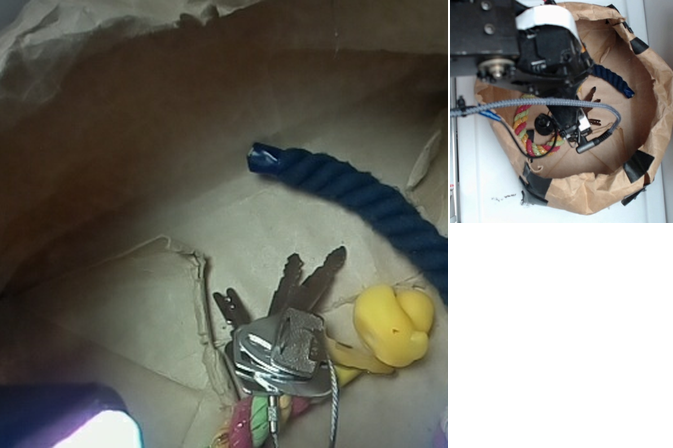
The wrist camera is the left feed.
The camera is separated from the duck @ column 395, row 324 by 14.2 cm.
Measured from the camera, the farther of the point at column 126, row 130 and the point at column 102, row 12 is the point at column 126, row 130.
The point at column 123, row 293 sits 19.7 cm from the camera.
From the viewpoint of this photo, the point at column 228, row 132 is 19.5 cm away.
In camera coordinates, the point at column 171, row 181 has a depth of 20.1 cm.
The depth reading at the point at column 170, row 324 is 18.8 cm.
